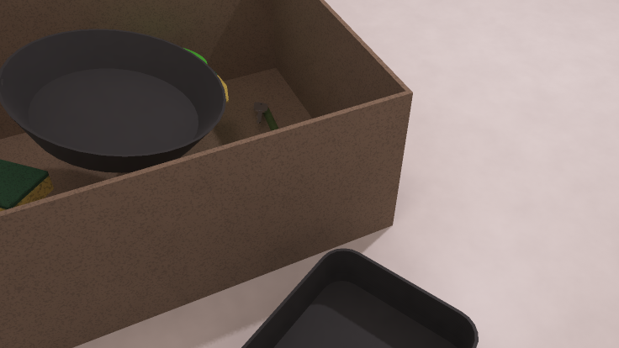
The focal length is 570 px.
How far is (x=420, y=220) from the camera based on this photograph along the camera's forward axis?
75.8cm

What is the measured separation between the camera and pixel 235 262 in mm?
659

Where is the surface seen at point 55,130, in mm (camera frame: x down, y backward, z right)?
(-47, -623, -276)

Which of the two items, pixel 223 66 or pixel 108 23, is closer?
pixel 108 23

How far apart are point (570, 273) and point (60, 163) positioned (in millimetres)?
711

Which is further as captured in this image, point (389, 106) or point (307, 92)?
point (307, 92)

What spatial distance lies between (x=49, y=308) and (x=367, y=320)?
335mm

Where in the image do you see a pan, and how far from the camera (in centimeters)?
(105, 97), 68.4 centimeters

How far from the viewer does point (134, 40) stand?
0.73 meters

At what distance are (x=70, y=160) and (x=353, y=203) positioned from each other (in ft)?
1.03

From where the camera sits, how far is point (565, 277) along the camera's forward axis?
69.3cm

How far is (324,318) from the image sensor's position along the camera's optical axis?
25.76 inches

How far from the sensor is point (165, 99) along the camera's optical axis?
711 mm

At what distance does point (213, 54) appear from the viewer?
928 millimetres

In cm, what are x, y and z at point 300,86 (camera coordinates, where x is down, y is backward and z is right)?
(-14.1, -90.7, -1.4)

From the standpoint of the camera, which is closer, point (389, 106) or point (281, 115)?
point (389, 106)

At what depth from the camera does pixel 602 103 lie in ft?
3.06

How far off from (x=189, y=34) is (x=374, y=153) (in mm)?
410
